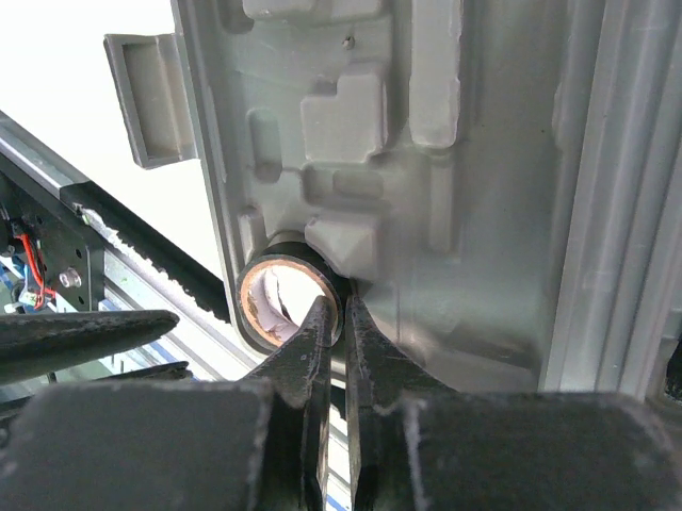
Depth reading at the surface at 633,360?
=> Close to 98 mm.
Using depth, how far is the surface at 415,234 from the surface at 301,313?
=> I'd say 55 mm.
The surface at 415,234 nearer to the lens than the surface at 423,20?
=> no
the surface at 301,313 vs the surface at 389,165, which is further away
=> The more distant is the surface at 301,313.
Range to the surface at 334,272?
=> 150 mm, roughly.
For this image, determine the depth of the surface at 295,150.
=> The depth is 142 mm.
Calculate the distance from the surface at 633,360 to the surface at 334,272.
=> Just about 91 mm.
